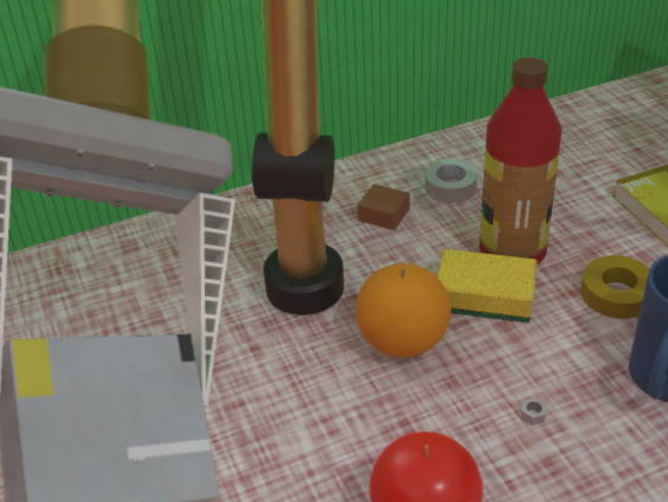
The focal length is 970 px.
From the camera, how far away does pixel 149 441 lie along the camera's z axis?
407mm

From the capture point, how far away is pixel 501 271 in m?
0.879

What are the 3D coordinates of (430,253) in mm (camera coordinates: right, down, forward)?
(95, 2, 950)

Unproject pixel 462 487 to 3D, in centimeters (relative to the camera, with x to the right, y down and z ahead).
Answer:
(8.8, 16.2, 66.0)

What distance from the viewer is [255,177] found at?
0.805 meters

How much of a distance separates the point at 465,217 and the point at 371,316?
23.0 cm

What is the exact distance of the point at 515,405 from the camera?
796 mm

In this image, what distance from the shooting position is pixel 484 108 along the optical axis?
1.191 meters

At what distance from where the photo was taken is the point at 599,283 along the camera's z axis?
2.877 ft

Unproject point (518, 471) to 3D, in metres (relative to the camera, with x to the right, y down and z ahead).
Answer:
(0.143, 0.170, 0.745)

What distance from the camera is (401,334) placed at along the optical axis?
31.43 inches

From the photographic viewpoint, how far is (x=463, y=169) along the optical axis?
102.5 cm

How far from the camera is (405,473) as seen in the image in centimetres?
66.2
